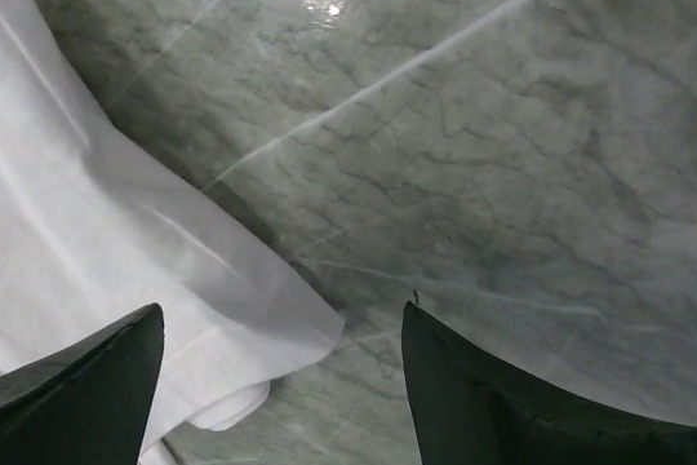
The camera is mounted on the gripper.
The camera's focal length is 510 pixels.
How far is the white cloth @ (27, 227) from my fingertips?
The white cloth @ (27, 227) is 9.0 centimetres away.
